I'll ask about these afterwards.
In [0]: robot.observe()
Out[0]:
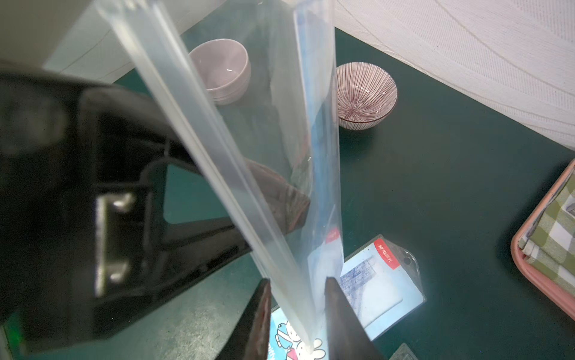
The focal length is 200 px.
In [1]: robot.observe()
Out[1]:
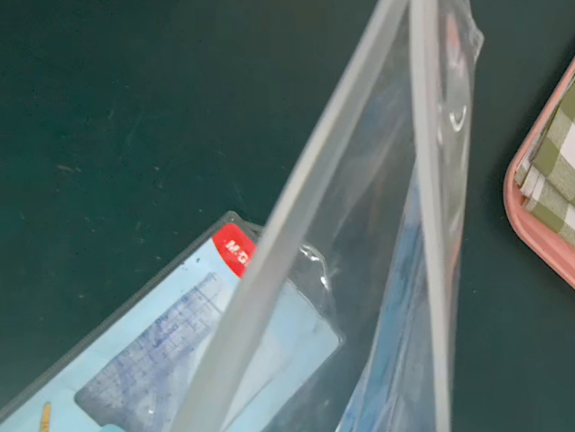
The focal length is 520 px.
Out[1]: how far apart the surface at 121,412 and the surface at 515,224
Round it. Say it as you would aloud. Twenty-three centimetres.
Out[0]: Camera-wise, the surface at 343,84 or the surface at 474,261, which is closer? The surface at 474,261.
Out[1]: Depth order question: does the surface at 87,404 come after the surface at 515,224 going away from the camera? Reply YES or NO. NO.
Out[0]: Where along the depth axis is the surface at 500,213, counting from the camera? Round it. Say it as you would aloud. Twenty-nine centimetres.
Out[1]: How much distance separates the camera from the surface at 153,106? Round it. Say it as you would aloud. Twenty-eight centimetres.
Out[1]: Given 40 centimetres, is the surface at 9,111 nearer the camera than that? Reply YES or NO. YES.
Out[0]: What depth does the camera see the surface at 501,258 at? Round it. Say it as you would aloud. Twenty-six centimetres.
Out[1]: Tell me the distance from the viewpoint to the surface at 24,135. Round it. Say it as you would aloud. Twenty-seven centimetres.
